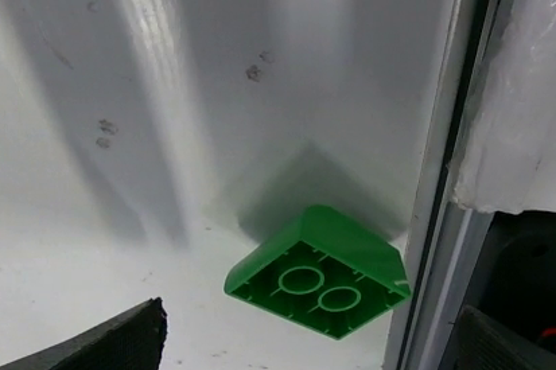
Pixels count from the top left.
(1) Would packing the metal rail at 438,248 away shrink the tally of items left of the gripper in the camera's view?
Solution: no
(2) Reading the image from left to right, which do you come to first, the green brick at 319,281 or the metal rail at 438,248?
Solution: the green brick
